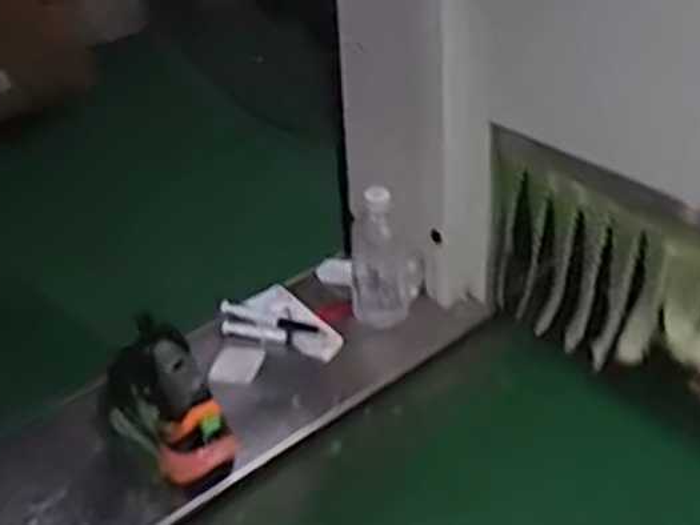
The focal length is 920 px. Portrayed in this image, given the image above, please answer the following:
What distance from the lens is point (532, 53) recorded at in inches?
40.58

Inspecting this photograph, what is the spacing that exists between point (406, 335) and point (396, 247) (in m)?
0.106

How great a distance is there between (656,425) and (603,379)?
0.077 m

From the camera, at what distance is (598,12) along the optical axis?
39.78 inches

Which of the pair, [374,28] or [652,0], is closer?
[652,0]

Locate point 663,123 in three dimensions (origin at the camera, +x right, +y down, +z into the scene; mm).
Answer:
(372, -166, 1082)

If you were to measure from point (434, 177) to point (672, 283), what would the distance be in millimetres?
333

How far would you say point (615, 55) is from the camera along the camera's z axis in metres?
1.044

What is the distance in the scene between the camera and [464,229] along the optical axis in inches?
43.35

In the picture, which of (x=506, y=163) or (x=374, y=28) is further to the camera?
(x=374, y=28)

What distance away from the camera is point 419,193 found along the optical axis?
3.925ft

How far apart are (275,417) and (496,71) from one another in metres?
0.457

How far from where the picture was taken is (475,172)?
3.514 ft

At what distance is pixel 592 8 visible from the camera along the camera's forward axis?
1006mm

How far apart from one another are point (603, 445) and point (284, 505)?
0.343 metres

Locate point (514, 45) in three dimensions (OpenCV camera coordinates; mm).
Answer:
(182, -240, 1014)

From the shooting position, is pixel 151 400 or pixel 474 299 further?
pixel 474 299

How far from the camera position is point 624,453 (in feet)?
3.198

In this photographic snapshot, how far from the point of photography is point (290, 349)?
1.080m

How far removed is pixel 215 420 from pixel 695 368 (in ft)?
1.596

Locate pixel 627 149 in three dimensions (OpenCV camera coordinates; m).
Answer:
(0.333, -0.135, 1.095)
